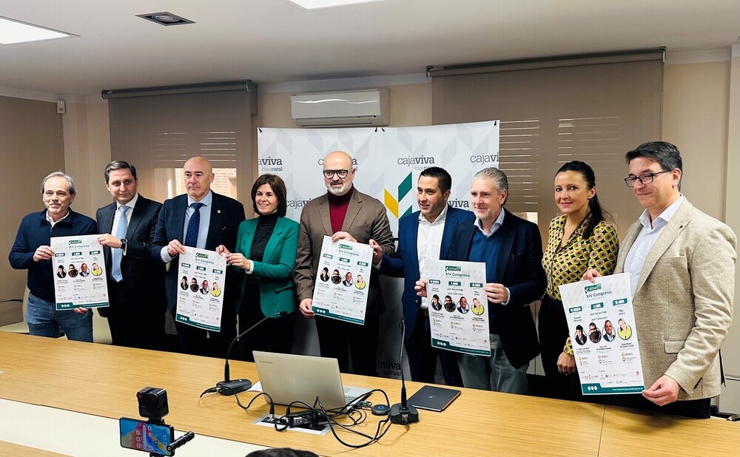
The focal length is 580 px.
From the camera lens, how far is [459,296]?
2996 mm

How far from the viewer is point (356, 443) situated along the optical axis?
2.01 meters

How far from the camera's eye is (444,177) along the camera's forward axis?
3572 millimetres

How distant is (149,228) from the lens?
416 centimetres

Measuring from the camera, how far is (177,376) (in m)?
2.75

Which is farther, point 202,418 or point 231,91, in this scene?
point 231,91

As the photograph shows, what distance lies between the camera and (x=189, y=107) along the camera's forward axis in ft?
18.7

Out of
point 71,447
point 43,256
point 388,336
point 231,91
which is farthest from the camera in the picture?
point 231,91

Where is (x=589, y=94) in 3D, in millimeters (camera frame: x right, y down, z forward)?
(1647, -1008, 4316)

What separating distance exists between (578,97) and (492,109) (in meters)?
0.66

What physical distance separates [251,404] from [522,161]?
309cm

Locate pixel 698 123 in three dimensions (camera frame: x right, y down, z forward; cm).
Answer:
(238, -76, 417)

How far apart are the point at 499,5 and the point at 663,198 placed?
1.39 meters

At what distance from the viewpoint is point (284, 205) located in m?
4.02

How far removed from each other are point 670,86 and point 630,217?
1.00 meters

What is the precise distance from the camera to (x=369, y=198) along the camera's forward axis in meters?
3.93

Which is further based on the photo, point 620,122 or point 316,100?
point 316,100

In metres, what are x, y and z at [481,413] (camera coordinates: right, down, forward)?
(0.44, 0.73, 2.26)

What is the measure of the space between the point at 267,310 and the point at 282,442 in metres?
1.84

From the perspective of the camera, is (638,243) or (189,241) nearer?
(638,243)

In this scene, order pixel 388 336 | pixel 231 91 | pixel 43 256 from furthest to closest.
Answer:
pixel 231 91 > pixel 388 336 > pixel 43 256

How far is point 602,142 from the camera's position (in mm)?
4320

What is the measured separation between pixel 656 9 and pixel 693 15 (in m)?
0.30
